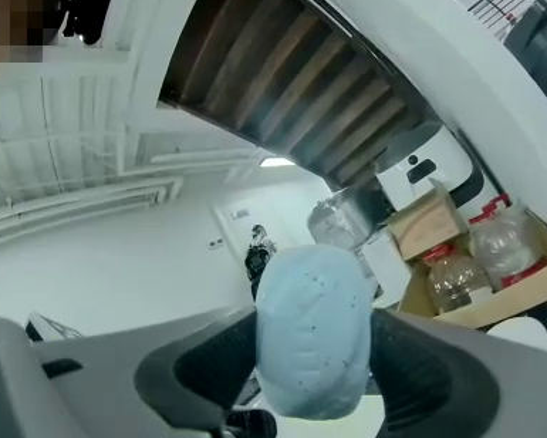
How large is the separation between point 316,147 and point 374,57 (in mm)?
1018

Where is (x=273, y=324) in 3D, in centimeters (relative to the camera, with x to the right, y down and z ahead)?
(-0.1, 4.9, 9.5)

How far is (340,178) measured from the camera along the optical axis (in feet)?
8.039

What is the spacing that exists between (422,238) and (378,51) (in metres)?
2.040

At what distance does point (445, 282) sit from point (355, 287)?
0.865 m

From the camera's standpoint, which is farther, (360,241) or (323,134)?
(323,134)

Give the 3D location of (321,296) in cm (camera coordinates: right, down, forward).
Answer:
(2.1, 3.5, 9.3)

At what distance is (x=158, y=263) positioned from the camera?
7.583 feet

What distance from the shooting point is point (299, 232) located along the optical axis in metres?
3.630

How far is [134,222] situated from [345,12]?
2.983 m

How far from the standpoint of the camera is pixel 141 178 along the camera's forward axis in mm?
2192

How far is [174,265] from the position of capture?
2.393 metres

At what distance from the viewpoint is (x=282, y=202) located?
12.362 ft

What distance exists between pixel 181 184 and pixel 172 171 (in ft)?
0.596

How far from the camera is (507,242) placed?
484 mm

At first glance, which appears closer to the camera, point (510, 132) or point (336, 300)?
point (336, 300)

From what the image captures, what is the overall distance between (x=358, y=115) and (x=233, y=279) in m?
2.311

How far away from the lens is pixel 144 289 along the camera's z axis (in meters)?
2.114

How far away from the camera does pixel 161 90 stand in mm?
1554

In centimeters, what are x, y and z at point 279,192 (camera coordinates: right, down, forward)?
(9.5, -47.1, 384.1)

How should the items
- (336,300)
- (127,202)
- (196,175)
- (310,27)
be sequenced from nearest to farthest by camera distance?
(336,300) < (310,27) < (127,202) < (196,175)

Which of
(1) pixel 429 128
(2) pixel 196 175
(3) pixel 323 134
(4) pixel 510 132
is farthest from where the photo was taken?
(2) pixel 196 175

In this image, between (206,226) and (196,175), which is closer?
(206,226)
